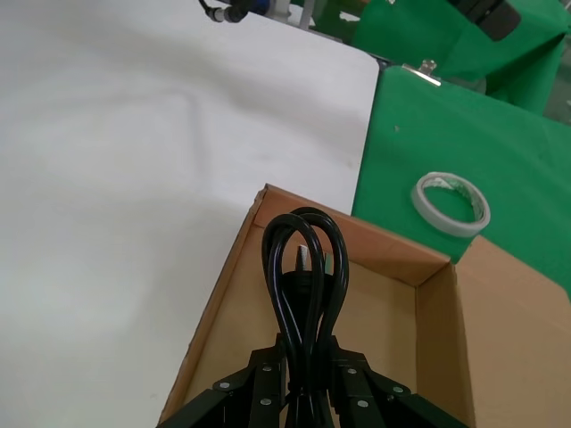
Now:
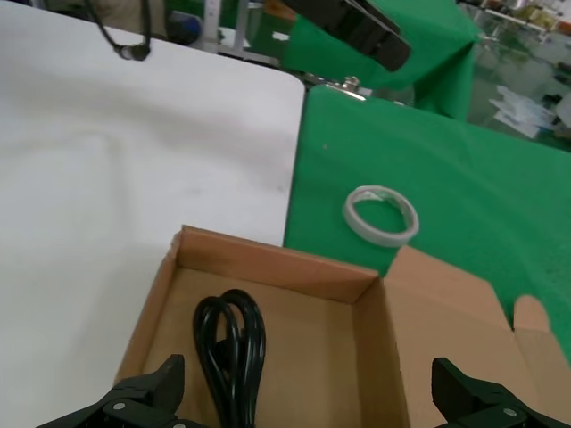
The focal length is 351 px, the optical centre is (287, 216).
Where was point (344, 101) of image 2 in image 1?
[419, 84]
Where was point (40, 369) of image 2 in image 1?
[125, 302]
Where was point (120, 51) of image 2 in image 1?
[213, 13]
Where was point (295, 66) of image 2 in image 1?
[364, 47]
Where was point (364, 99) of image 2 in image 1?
[440, 84]
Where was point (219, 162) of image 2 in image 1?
[291, 133]
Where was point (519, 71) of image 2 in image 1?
out of view
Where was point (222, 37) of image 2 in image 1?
[289, 13]
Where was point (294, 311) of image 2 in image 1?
[359, 285]
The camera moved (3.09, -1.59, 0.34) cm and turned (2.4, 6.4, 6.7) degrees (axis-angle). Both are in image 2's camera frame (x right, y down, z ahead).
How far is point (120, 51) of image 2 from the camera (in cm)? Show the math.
Match in image 1: (213, 13)
Lens distortion: small
Corrected for the turn = (213, 13) rotated by (-2.4, -6.4, -6.7) degrees = (150, 38)
Parallax in x = 150 - 120 = 30 px
Pixels from centre = 150 - 287 = -137 px
Depth = (focal length * move right - pixels from centre * move ahead) / parallax = (351 * 3.09 - (-137) * 0.34) / 30 = (1084.59 - (-46.58)) / 30 = 1131.17 / 30 = 37.7 cm
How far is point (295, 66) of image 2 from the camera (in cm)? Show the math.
Match in image 1: (364, 47)
Lens distortion: small
Corrected for the turn = (364, 47) rotated by (-2.4, -6.4, -6.7) degrees = (304, 62)
Parallax in x = 304 - 295 = 9 px, too small to triangulate
Depth by eye ≈ 120.8 cm
